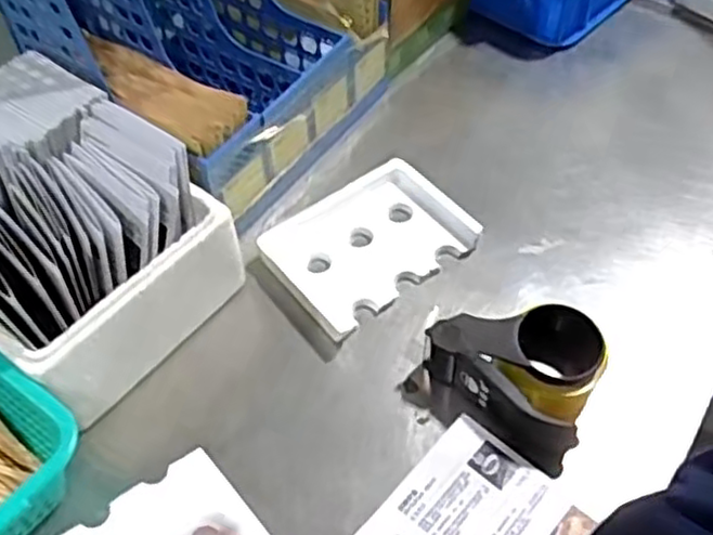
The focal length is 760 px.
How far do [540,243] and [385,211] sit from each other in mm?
171

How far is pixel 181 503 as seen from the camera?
621 millimetres

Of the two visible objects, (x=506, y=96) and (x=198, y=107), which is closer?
(x=198, y=107)

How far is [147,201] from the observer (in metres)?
0.64

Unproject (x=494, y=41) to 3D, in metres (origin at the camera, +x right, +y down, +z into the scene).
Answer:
(0.183, -0.300, 1.003)

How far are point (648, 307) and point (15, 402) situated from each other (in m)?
0.60

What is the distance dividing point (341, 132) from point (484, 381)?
0.42 m

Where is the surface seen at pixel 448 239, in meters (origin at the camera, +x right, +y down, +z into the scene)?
(0.097, -0.029, 0.804)

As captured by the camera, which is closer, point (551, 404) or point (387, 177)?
point (551, 404)

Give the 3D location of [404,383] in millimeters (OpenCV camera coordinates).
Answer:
(46, 110, 717)

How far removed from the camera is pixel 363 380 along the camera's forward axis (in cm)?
72.1

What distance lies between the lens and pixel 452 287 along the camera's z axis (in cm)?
78.3

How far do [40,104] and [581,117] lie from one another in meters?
0.61

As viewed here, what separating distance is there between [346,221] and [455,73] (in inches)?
11.62

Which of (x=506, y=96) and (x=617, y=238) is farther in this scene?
(x=506, y=96)

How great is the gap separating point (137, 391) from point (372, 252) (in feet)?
0.91

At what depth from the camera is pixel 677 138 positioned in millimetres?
910

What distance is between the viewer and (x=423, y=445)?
67.7 cm

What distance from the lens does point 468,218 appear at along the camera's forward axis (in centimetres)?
79.9

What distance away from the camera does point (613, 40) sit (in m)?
0.98

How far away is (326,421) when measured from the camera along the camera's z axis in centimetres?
69.1

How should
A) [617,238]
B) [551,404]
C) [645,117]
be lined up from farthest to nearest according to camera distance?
[645,117], [617,238], [551,404]

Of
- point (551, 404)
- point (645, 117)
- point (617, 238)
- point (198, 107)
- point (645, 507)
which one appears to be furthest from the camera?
point (645, 117)
